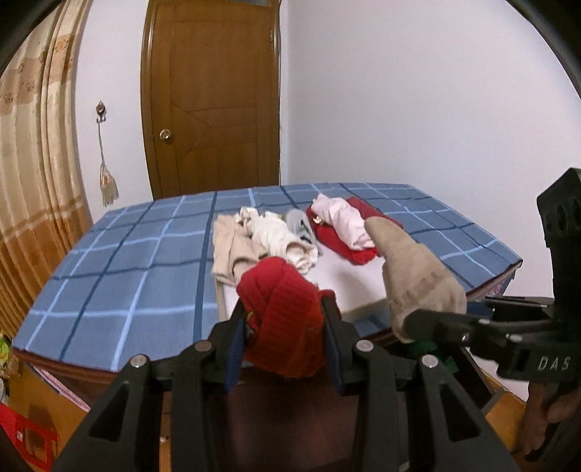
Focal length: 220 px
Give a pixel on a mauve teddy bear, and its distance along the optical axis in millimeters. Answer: not in this picture
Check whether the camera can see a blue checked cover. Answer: yes
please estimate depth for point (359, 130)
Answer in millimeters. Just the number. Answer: 942
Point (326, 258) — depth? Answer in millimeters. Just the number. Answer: 364
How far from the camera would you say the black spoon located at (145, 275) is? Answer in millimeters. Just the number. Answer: black spoon not found
